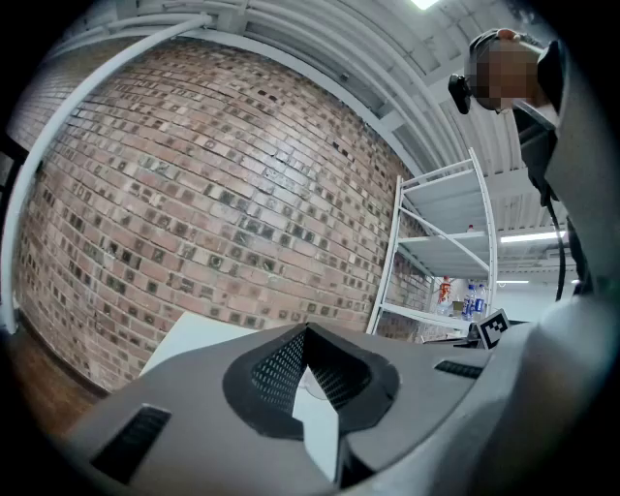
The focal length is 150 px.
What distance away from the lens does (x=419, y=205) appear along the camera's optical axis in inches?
41.21

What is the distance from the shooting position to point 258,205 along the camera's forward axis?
23.03 inches

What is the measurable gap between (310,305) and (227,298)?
372 millimetres

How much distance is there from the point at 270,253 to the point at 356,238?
0.500 meters

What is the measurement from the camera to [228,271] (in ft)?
1.694

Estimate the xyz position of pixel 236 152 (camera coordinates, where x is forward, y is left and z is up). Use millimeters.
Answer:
(546, 327, 415)

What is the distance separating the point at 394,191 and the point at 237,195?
114.8cm

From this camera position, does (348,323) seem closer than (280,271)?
No

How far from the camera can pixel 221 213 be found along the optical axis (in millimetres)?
515

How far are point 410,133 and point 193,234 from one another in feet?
6.385

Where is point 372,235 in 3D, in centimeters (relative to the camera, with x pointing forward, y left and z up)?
(89.7, -39.8, 6.3)

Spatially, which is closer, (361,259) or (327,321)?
(327,321)

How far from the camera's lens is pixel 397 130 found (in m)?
1.136

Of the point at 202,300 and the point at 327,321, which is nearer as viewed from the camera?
the point at 202,300

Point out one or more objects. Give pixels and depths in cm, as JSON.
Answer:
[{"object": "white table", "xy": [195, 335], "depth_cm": 32.6}]

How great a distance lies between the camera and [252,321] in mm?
543

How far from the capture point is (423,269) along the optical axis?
3.885 feet

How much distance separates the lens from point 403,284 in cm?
106.5
